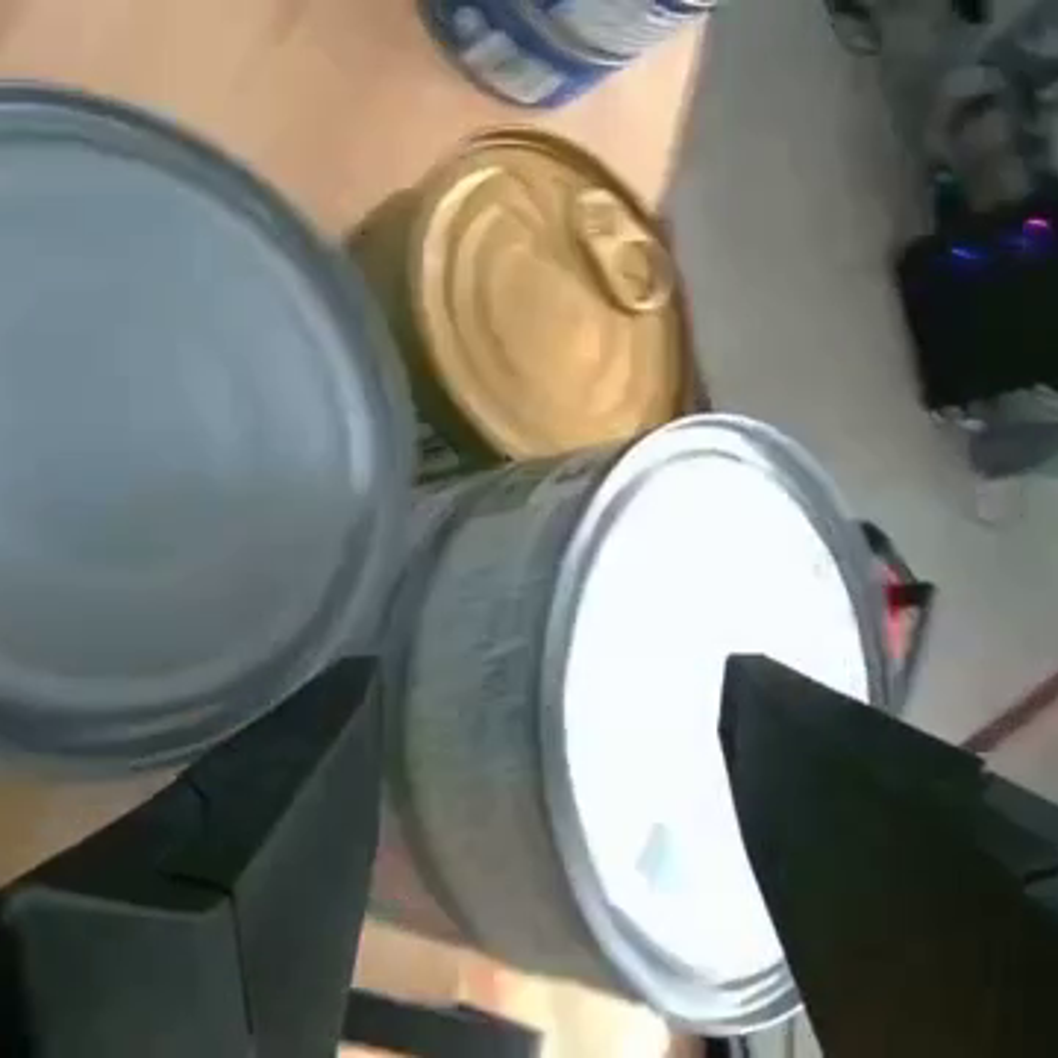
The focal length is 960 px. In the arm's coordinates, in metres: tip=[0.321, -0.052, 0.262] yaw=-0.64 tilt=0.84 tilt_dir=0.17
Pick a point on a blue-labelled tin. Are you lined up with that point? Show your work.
Blue-labelled tin: pixel (527, 48)
Spot straight below the gripper: (9, 723)
Error right in the image ≈ 0.089 m
Error up in the image ≈ 0.201 m
Image right, in the arm's axes = (cos(yaw), sin(yaw)) = (cos(-0.64), sin(-0.64)) = (0.802, -0.597)
Image up, in the arm's axes = (-sin(yaw), cos(yaw)) = (0.597, 0.802)
Move = error right × image right + error up × image up = 0.089 × (0.802, -0.597) + 0.201 × (0.597, 0.802) = (0.191, 0.108) m
Goal = tip + move = (0.321, -0.052) + (0.191, 0.108) = (0.512, 0.056) m
Length of the move = √(0.191² + 0.108²) = 0.219 m
Lined up (within 0.02 m)? 0.219 ≥ 0.02, so no
